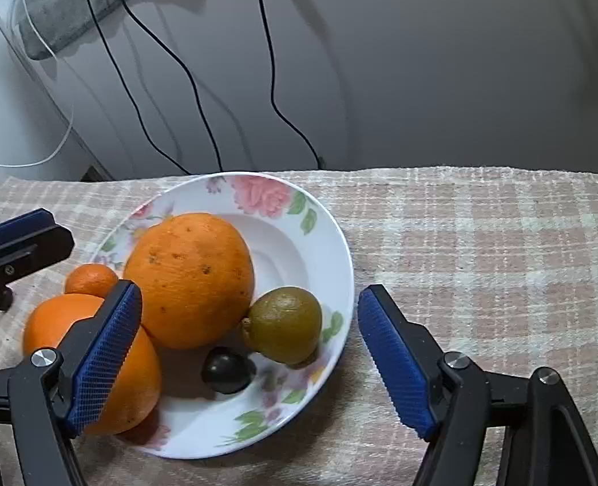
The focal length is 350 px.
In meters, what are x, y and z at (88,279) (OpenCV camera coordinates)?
(-0.117, 0.024, 0.173)

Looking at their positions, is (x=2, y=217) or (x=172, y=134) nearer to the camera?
(x=2, y=217)

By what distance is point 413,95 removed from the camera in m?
0.368

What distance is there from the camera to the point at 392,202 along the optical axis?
0.747 ft

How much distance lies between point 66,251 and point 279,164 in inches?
15.47

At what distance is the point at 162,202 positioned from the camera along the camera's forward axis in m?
0.233

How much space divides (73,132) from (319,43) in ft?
1.605

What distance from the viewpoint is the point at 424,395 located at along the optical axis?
0.241 feet

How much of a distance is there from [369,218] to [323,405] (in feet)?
0.386

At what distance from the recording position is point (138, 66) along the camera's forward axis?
39.8cm

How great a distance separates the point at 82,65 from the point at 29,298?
362 mm

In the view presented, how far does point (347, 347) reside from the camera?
0.182 metres

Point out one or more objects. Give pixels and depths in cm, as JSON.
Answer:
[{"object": "small mandarin", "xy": [91, 279], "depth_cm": 17.5}, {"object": "floral white plate", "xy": [324, 229], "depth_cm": 19.0}, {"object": "dark small fruit", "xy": [226, 368], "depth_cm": 16.6}, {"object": "checked cloth", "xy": [502, 264], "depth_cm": 18.3}]

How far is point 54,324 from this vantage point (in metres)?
0.124

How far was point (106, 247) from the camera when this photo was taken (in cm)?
22.1

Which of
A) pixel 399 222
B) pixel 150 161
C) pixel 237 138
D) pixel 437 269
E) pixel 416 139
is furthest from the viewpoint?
pixel 150 161

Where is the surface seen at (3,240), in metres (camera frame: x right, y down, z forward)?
(-0.177, 0.005, 0.158)

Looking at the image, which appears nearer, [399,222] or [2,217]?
[399,222]
